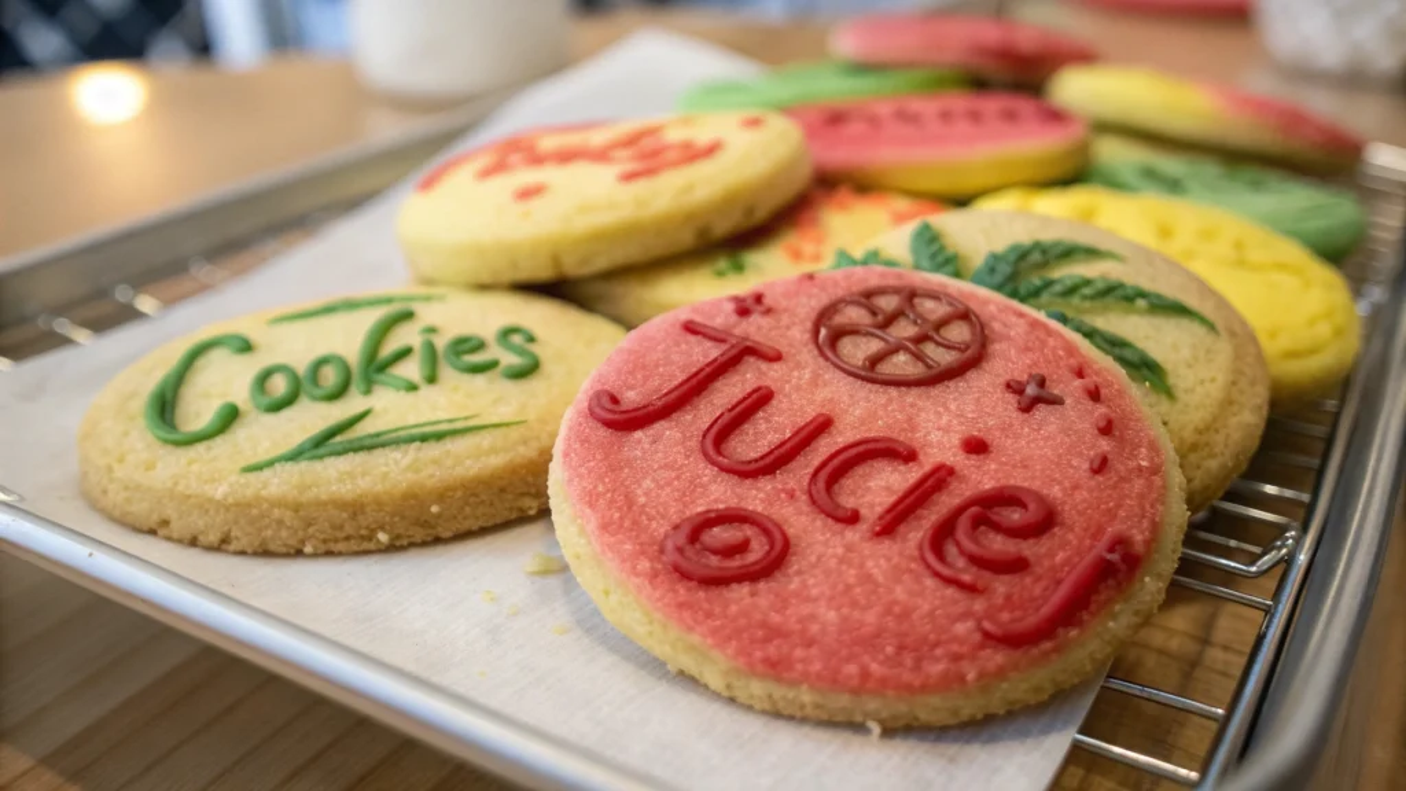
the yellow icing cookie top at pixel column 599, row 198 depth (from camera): 10.1 in
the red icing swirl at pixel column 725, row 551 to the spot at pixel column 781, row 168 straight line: 3.8 in
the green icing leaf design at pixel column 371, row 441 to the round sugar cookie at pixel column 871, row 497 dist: 2.7 in
